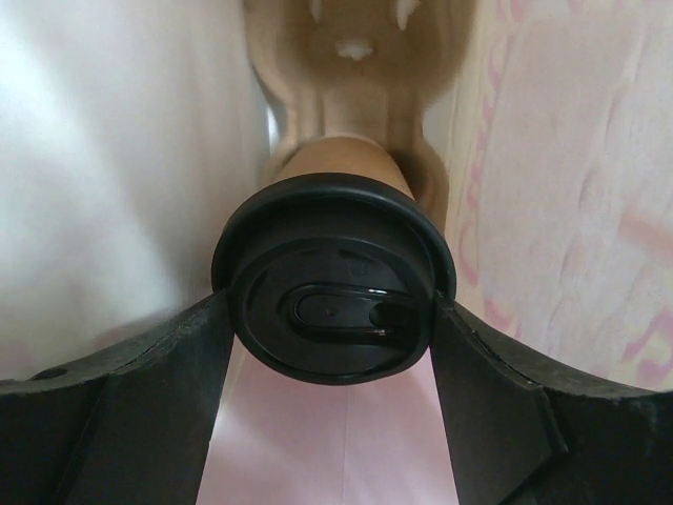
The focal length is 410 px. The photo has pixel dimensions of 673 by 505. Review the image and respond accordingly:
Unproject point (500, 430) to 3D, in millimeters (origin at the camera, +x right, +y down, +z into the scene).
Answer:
(30, 35, 79)

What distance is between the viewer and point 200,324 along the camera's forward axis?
114 mm

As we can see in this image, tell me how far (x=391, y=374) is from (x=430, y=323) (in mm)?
27

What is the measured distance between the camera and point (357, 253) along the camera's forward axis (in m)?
0.128

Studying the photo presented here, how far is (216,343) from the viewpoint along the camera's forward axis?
0.419 ft

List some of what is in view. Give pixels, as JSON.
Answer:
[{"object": "pink-lined paper bag", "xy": [557, 188]}]

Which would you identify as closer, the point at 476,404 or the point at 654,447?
the point at 654,447

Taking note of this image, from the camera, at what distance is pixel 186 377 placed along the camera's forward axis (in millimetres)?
105

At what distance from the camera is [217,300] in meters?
0.132

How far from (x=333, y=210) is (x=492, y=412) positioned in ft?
0.240

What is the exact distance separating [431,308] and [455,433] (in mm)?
39

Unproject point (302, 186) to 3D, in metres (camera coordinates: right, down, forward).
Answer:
(-0.013, -0.020, 0.132)

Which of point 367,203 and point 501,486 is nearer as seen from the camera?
point 501,486

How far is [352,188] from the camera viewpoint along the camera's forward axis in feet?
0.428

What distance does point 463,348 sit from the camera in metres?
0.103

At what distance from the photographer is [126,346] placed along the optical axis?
0.093 metres

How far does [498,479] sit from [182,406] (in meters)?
0.074

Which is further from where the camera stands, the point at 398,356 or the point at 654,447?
the point at 398,356
